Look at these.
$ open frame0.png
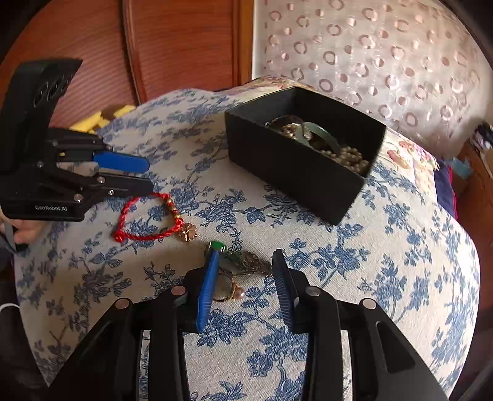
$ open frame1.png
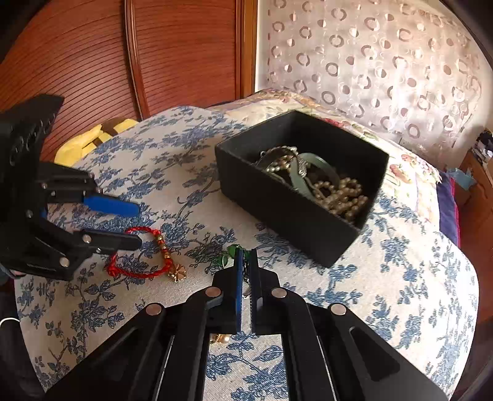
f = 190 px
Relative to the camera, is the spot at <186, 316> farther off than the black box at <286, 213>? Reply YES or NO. NO
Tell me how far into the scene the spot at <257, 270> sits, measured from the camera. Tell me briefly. Roughly 9.6cm from the viewpoint.
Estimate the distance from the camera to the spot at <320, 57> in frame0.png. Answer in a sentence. The camera is 131.5cm from the spot at <320, 57> in frame0.png.
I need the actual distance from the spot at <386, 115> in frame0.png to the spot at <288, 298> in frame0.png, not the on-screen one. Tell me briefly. approx 205.2cm
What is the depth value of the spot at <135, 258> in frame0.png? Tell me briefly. Looks like 12.9cm.
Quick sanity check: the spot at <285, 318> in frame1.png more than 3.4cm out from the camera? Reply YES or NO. YES
